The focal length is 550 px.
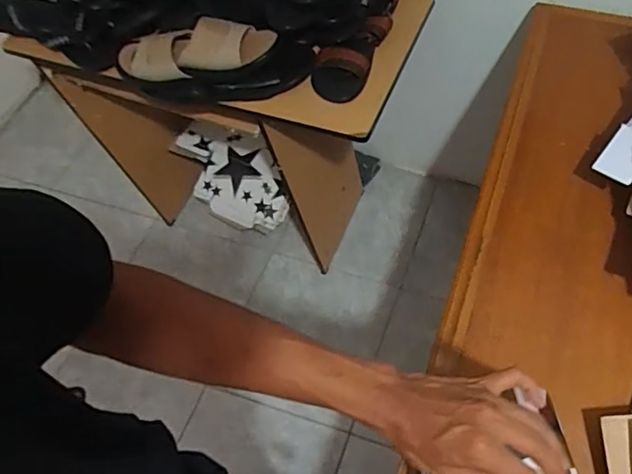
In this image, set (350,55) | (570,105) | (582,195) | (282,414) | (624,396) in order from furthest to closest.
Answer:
(282,414) → (350,55) → (570,105) → (582,195) → (624,396)

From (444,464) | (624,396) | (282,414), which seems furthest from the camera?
(282,414)

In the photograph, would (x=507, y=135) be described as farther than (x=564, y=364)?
Yes

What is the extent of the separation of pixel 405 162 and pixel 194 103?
822 millimetres

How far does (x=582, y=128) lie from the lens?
833 millimetres

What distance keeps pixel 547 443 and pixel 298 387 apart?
0.654 feet

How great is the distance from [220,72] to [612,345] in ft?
2.438

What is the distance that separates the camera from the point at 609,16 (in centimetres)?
93.9

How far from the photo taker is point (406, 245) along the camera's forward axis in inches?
62.37

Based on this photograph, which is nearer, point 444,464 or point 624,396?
point 444,464

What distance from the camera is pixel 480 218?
2.604 ft

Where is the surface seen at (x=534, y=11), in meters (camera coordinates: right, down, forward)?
(0.432, -0.448, 0.998)

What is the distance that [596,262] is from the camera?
2.379ft

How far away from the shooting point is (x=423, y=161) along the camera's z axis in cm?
166.8

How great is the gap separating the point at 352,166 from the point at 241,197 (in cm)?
30.0

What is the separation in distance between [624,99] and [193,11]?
77.4cm

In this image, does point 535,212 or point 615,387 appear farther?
point 535,212

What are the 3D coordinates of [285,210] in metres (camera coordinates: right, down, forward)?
(-0.067, -0.075, 1.480)

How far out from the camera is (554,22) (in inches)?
37.96

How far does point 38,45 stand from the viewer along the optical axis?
112.4cm

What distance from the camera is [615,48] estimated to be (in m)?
0.901

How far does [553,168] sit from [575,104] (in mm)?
145

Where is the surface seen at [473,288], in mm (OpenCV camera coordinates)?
(224, 70, 755)
